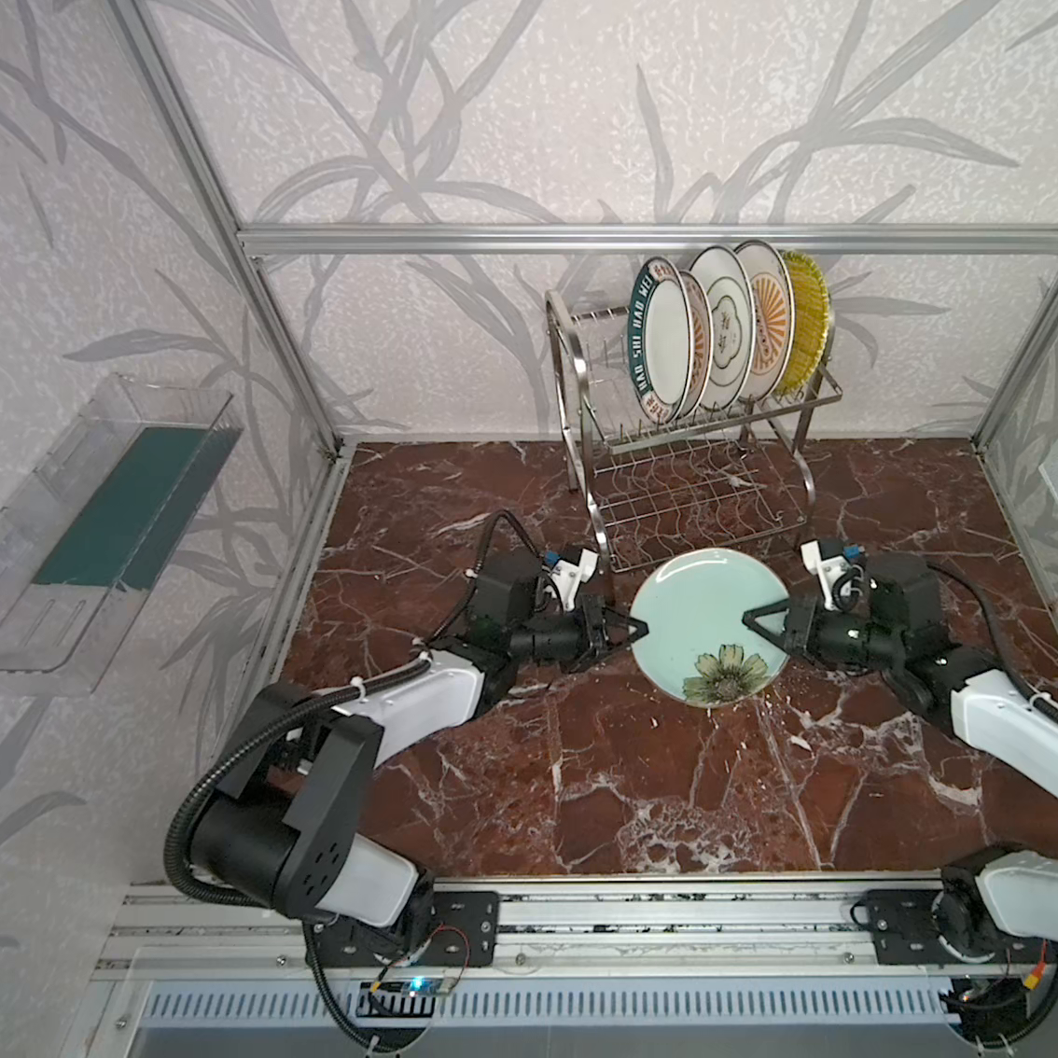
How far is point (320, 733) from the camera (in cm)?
49.3
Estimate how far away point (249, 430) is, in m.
1.043
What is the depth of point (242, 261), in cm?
96.9
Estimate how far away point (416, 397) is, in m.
1.215
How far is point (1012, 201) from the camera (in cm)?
95.6
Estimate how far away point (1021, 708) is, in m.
0.563
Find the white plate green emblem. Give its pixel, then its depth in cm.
(726, 278), 84.2 cm
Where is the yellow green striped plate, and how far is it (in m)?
(808, 296), 0.850 m
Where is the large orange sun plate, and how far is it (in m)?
(768, 281), 0.845 m
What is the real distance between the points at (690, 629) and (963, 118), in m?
0.731
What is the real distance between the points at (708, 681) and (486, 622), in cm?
27.1
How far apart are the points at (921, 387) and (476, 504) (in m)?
0.802
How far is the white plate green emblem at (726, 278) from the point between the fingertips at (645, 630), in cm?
44.3
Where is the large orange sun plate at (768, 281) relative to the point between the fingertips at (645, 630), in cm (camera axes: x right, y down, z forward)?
15.2, -42.9, 0.1
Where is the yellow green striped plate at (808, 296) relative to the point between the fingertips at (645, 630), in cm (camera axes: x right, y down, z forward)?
20.2, -41.2, 0.6
